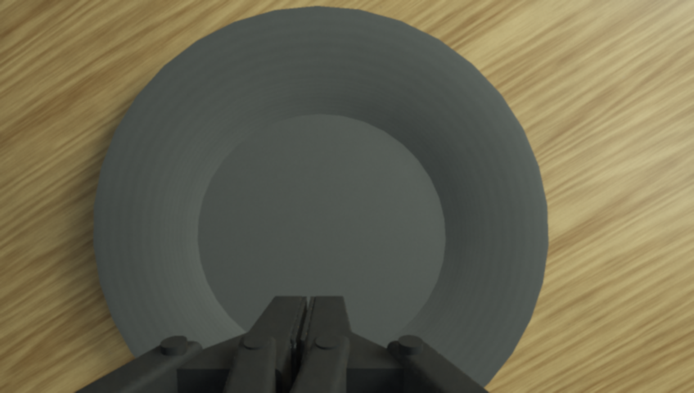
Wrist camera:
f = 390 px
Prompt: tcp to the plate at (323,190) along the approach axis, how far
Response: 9.9 centimeters from the fingertips.

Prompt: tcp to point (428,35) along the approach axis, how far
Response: 8.9 centimeters from the fingertips.

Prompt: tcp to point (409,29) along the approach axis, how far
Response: 8.9 centimeters from the fingertips.

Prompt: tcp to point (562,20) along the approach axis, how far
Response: 10.2 centimeters from the fingertips.

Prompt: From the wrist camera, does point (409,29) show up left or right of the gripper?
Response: Right, as far as I can tell.

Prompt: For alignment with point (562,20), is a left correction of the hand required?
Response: No

